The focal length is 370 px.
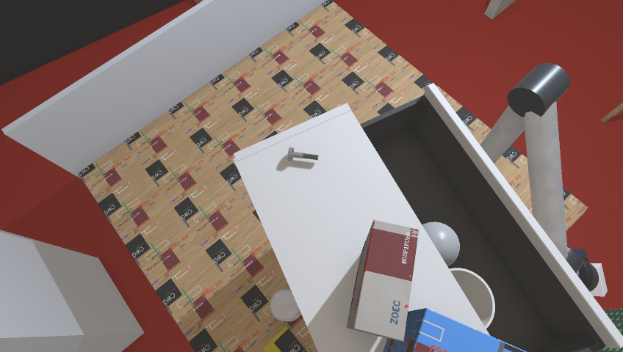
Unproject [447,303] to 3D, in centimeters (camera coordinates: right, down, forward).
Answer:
(16.5, 15.4, 45.0)

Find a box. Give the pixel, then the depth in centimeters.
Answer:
(285, 342), 94.1 centimeters

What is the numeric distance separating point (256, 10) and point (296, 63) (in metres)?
0.21

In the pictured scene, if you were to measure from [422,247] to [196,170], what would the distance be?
33.95 inches

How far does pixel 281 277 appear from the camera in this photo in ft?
3.38

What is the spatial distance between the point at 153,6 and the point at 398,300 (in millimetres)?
2795

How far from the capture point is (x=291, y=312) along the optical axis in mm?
890

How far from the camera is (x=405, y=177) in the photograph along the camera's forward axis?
2.160 feet

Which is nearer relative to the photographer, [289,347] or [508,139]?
[508,139]

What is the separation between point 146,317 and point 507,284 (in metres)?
1.75

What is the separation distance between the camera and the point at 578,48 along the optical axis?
89.50 inches

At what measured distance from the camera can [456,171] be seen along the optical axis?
60.1cm

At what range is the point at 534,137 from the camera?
589 millimetres

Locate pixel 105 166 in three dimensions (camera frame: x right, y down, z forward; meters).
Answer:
(-0.661, -0.032, 1.191)

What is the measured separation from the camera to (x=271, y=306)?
0.90 metres

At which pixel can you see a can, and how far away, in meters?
[284, 306], 0.896 meters

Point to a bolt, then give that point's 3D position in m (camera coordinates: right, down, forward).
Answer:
(300, 155), at (-0.016, -0.029, 0.520)

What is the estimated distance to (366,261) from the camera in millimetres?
309

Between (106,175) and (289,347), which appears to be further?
(106,175)

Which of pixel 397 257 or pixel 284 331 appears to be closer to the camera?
pixel 397 257
